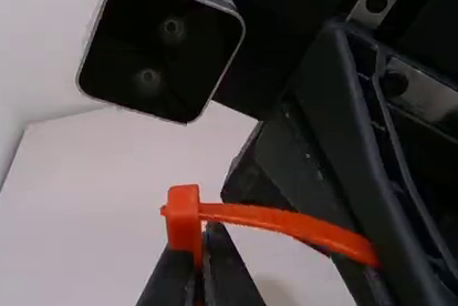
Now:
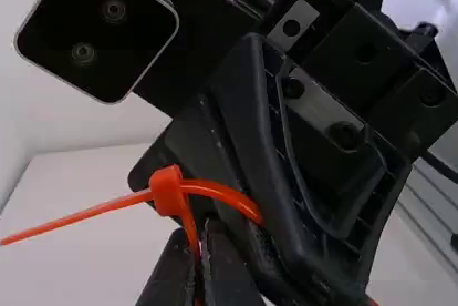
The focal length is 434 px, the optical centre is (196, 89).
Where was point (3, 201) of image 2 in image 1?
[5, 170]
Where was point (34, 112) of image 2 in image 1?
[25, 78]
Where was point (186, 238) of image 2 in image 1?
on the gripper
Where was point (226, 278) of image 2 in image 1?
on the gripper
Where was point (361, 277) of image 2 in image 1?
on the gripper
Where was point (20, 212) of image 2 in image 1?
[24, 178]
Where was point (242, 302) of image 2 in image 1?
on the gripper
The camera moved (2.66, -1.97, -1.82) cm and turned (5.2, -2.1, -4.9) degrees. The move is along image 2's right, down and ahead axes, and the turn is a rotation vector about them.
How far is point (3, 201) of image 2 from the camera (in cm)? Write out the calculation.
In image 1: (5, 170)
Lens distortion: small
Without the rotation = (5, 170) rotated by (-5.2, 2.1, 4.9) degrees = (12, 194)
Disparity in x = 12 - 3 = 9 px, too small to triangulate
Estimated depth ≈ 83.0 cm
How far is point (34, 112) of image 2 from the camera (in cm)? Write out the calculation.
In image 1: (25, 78)
Lens distortion: small
Without the rotation = (25, 78) rotated by (-5.2, 2.1, 4.9) degrees = (43, 104)
Disparity in x = 43 - 34 = 9 px, too small to triangulate
Estimated depth ≈ 94.6 cm
